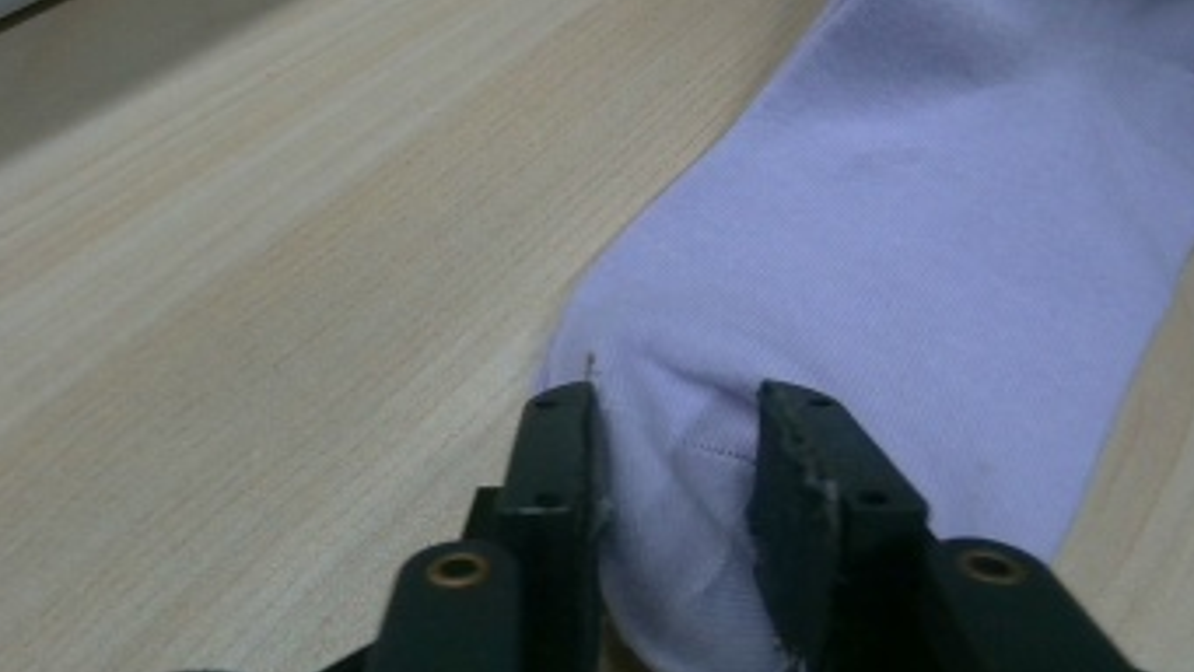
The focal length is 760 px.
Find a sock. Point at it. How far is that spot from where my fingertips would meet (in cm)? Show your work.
Where the fingertips would meet: pixel (685, 435), depth ≈ 11.2 cm
Sock: pixel (912, 250), depth ≈ 12.6 cm
Ahead = object depth − fingertip depth = 12.6 − 11.2 = 1.4 cm
Right of the fingertips ≈ 3.9 cm
Down from the fingertips ≈ -3.0 cm
Straight-line distance = √(ahead² + right² + down²) = √(1.4² + 3.9² + (-3.0)²) = 5.1 cm
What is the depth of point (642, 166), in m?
0.147
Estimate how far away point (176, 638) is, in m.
0.101
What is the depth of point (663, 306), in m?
0.112
